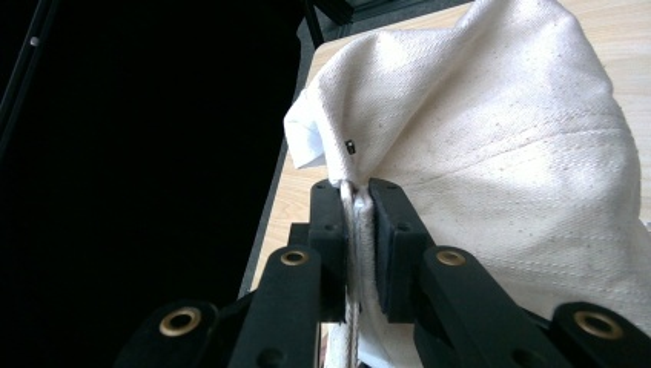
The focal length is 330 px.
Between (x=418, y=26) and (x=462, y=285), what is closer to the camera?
(x=462, y=285)

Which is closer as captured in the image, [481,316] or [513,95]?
[481,316]

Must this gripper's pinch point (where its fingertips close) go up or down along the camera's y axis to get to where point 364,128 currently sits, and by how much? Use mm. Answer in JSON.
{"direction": "up", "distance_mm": 30}

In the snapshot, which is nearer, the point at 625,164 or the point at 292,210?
the point at 625,164

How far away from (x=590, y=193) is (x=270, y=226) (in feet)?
1.886

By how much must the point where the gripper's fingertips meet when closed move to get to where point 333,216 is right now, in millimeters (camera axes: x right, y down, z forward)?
(-7, 2, -26)

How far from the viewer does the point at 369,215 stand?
0.303 feet

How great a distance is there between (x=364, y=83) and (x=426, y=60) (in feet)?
0.088

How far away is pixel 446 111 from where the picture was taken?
16.1 cm

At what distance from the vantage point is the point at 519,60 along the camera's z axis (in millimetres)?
151

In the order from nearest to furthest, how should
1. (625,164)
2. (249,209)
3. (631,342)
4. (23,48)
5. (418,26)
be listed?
1. (631,342)
2. (625,164)
3. (418,26)
4. (23,48)
5. (249,209)

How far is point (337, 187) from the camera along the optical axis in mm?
107

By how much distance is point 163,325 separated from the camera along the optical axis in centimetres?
5.6

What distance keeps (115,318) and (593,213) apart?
3.889ft

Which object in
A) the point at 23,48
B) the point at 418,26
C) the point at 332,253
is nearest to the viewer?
the point at 332,253

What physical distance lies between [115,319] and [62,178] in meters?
0.436

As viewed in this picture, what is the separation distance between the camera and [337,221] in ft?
0.276

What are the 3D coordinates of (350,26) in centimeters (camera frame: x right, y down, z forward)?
(13.1, -79.7, 168.8)

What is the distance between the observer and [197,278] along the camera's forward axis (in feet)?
3.829

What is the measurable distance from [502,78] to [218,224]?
3.869ft

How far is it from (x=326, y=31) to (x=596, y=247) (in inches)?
74.04

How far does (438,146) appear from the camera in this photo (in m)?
0.162

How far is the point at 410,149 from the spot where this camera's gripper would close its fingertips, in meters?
0.065

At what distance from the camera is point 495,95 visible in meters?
0.155

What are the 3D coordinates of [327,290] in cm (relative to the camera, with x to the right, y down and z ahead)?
(0.1, 2.6, 8.3)

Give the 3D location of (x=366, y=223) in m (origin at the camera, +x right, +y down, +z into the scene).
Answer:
(0.011, 0.011, 0.092)

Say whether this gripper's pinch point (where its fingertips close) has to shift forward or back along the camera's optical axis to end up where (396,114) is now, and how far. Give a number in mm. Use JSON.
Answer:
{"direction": "forward", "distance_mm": 27}
